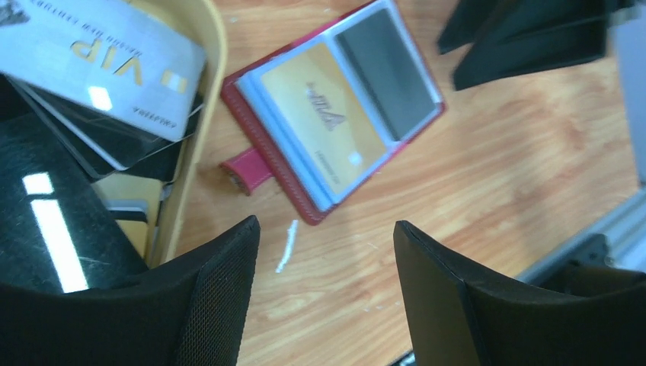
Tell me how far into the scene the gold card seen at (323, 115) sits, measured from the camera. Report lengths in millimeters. 208mm
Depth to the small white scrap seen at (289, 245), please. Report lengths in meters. 0.206m
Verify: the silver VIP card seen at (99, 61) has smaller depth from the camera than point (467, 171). yes
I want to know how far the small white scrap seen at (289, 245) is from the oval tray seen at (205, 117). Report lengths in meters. 0.095m
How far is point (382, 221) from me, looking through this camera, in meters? 0.243m
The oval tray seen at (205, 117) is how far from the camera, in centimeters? 14.6cm
